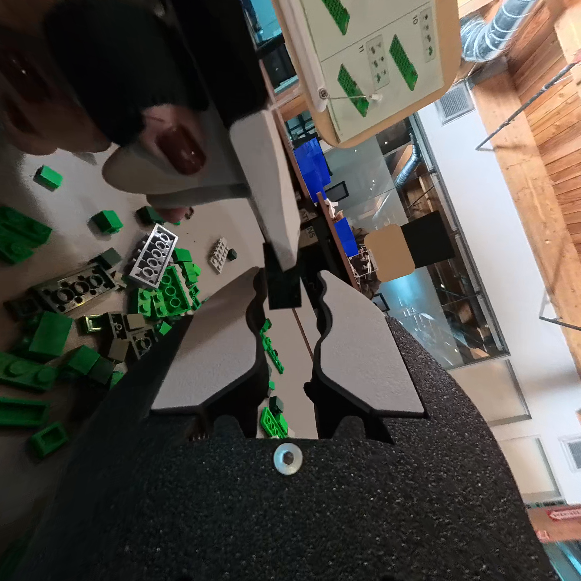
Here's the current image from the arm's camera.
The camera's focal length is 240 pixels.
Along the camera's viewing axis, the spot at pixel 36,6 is 6 centimetres out.
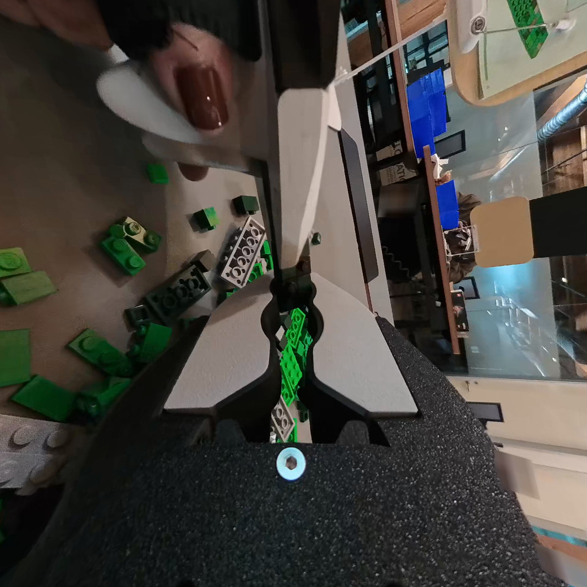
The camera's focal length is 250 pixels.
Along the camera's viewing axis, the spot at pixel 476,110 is 289 centimetres out.
